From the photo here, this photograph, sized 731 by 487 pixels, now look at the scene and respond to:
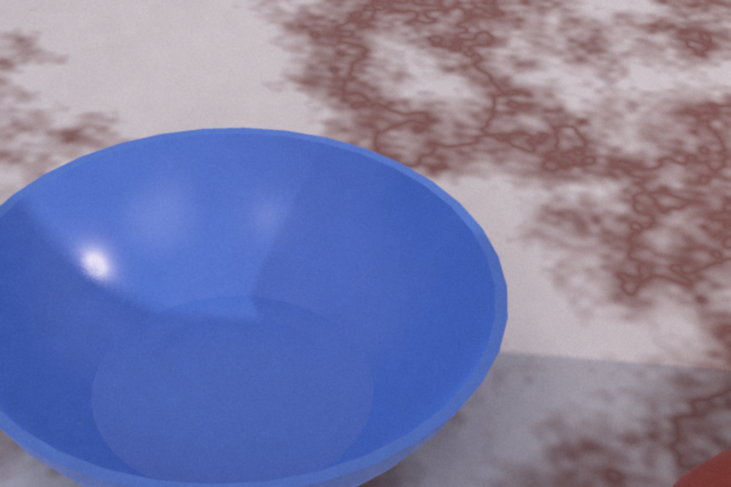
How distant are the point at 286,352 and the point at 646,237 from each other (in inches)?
4.83

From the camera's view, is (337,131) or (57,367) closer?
(57,367)

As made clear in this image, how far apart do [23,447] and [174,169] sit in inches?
4.39

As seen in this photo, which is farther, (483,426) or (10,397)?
(483,426)

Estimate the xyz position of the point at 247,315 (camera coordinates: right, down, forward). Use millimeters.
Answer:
(-33, 20, 374)

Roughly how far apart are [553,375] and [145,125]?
169mm

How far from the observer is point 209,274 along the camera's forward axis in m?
0.38

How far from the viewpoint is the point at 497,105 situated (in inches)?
18.52

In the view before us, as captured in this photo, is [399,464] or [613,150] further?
[613,150]

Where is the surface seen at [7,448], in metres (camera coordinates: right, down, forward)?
(-0.089, 0.051, 0.338)

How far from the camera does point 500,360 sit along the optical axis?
1.213 feet

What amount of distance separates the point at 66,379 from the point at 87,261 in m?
0.04

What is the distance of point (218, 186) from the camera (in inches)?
15.05

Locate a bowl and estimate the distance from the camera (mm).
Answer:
[239, 312], 375 mm

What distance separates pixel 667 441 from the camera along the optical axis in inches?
13.71

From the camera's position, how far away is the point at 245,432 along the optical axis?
1.115 feet

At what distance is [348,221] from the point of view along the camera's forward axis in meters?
0.38

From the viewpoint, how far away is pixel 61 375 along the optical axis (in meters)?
0.34
